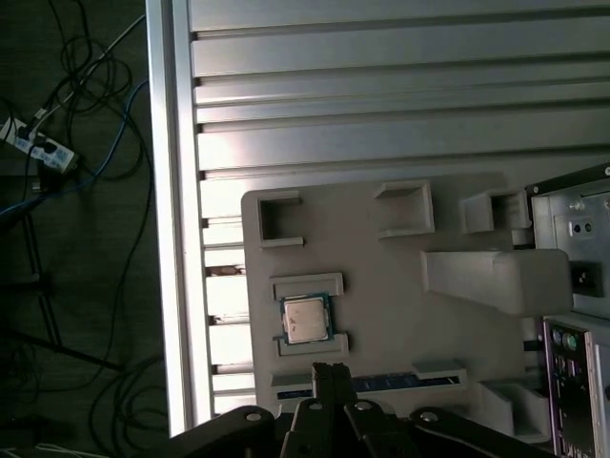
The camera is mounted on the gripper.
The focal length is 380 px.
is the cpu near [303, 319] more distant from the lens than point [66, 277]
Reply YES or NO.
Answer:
NO
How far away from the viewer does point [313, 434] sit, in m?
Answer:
0.093 m
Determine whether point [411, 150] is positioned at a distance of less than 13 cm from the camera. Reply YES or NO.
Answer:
NO
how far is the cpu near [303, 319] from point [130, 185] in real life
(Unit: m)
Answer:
1.041 m
